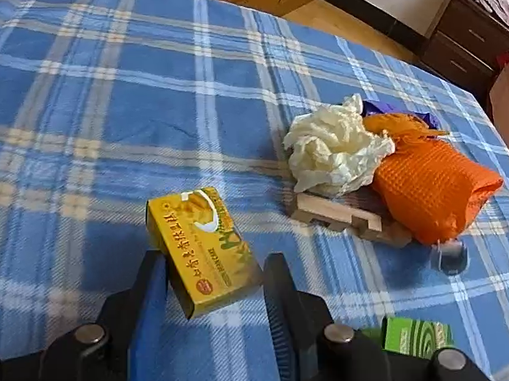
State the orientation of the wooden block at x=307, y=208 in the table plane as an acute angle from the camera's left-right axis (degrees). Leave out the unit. 4
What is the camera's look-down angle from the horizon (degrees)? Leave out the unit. 47
